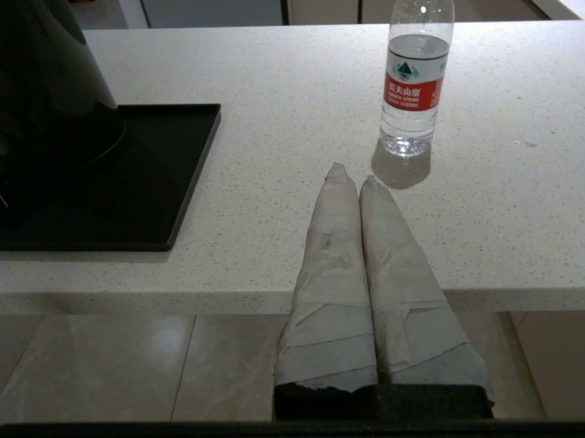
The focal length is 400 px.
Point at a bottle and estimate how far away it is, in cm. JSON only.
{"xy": [417, 77], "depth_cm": 39.0}
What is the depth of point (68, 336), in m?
1.190
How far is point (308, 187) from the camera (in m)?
0.425
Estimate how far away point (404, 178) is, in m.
0.431
